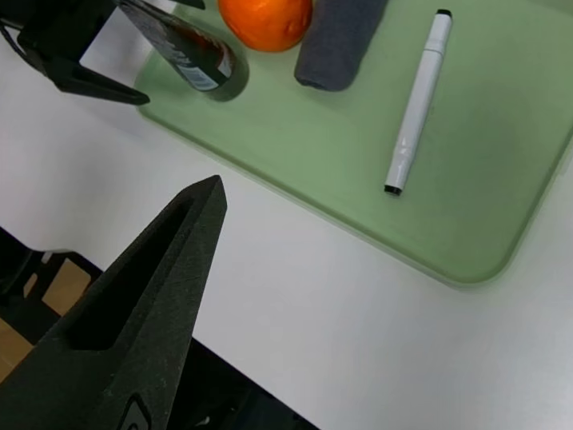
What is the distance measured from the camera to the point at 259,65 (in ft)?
1.557

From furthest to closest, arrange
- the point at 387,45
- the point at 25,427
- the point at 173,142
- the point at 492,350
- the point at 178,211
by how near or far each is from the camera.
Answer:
1. the point at 173,142
2. the point at 387,45
3. the point at 492,350
4. the point at 178,211
5. the point at 25,427

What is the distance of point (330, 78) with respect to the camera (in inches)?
15.52

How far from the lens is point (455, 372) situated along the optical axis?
356mm

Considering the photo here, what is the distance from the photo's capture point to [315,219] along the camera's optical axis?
1.397 feet

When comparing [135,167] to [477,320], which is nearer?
[477,320]

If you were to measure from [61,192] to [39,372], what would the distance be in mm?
503

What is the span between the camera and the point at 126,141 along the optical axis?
526 millimetres

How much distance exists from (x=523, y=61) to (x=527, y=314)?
190 millimetres

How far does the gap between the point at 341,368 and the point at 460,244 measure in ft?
0.427

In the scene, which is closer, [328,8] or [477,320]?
[477,320]

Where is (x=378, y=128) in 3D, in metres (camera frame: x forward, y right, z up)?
(0.414, 0.075, 0.070)

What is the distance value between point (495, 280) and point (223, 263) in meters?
0.225

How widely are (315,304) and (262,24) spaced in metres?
0.223

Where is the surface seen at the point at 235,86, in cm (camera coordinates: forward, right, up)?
(46.6, -4.2, 11.2)

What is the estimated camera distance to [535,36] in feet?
1.215

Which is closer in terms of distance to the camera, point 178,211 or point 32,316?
point 178,211

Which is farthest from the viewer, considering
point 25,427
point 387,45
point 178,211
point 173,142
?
point 173,142

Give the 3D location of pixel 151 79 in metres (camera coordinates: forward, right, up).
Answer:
(0.524, -0.126, 0.129)

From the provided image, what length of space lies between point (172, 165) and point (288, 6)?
0.181 meters

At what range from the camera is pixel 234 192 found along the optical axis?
0.463 m

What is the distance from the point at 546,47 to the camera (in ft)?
1.198

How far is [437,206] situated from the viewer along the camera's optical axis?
0.381m
